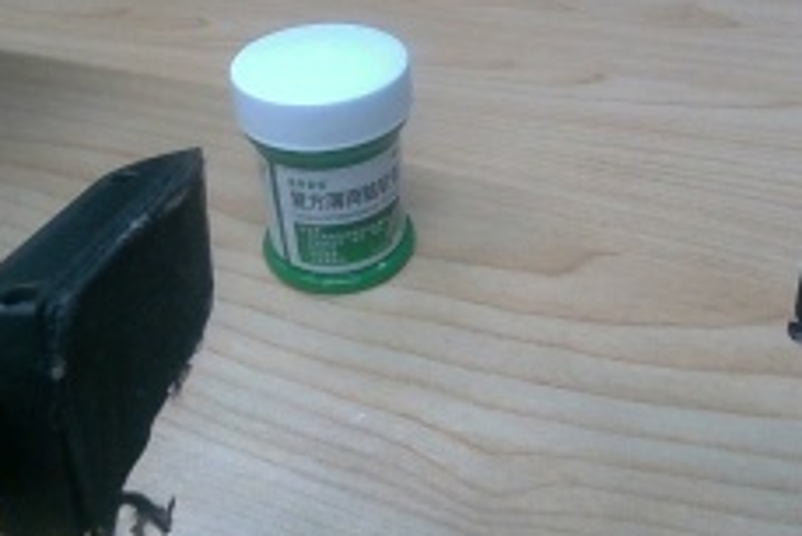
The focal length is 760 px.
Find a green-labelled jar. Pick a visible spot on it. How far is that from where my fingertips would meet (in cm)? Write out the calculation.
Where the fingertips would meet: pixel (489, 205), depth ≈ 11.2 cm
Green-labelled jar: pixel (320, 78), depth ≈ 16.6 cm
Forward = object depth - fingertip depth = 16.6 - 11.2 = 5.4 cm
Right of the fingertips ≈ -3.3 cm
Down from the fingertips ≈ -2.4 cm
Total distance = √(forward² + right² + down²) = √(5.4² + (-3.3)² + (-2.4)²) = 6.8 cm
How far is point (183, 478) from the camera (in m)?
0.146
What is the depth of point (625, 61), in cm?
29.0
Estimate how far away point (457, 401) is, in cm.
16.0
